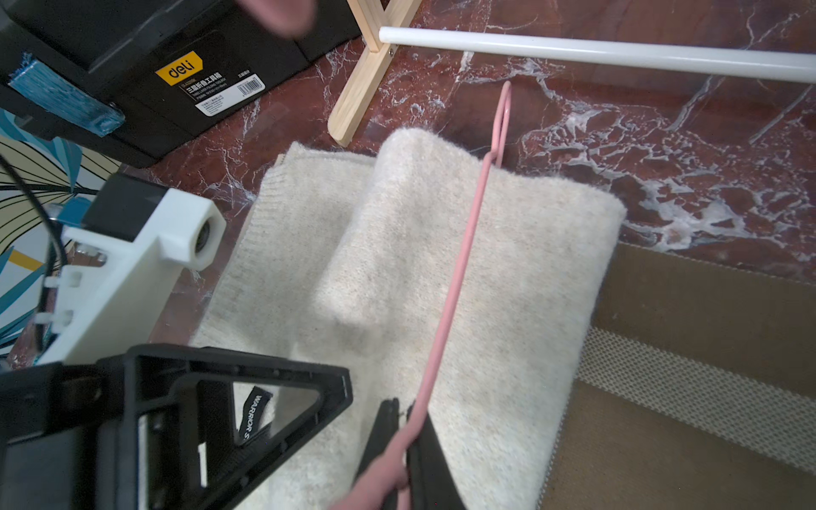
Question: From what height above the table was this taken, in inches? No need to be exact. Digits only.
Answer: 9

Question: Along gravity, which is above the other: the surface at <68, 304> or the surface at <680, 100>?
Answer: surface at <68, 304>

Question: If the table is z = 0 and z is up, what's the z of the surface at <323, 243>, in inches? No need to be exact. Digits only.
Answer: 1

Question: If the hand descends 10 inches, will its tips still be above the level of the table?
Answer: no

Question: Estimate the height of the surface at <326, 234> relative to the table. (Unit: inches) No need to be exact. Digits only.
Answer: 1

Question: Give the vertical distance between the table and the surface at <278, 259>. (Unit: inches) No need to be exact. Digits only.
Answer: 1

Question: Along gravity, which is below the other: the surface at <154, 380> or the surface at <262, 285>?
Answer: surface at <262, 285>

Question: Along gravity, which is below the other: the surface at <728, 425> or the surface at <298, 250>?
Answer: surface at <728, 425>

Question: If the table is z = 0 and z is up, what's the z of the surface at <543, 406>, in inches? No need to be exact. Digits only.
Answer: 1

